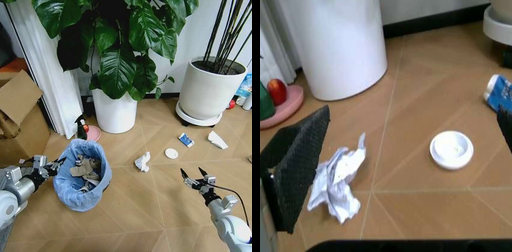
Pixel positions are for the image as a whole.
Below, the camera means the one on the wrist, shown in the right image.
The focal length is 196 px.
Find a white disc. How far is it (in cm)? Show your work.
Pixel: (451, 148)
Endpoints: (429, 150), (473, 150)
Size in pixels = 473 - 429 = 44 px
True size: about 9.8 cm
Distance from the camera = focal length * true size / size in pixels = 196 * 9.8 / 44 = 43.7 cm
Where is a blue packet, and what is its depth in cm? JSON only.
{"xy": [509, 96], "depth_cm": 49.8}
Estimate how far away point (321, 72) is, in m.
0.717
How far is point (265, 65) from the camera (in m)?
0.824
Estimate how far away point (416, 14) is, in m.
1.111
